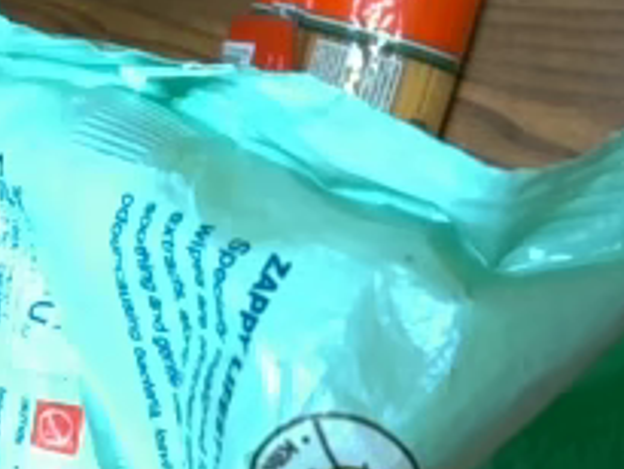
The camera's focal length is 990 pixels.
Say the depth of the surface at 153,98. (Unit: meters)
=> approximately 0.104 meters
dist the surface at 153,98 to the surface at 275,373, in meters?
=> approximately 0.036 meters
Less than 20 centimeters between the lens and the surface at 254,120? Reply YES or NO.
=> YES
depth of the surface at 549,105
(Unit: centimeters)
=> approximately 32.5 centimeters
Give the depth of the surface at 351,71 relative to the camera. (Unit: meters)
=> approximately 0.323 meters
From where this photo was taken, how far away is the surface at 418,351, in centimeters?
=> approximately 8.3 centimeters
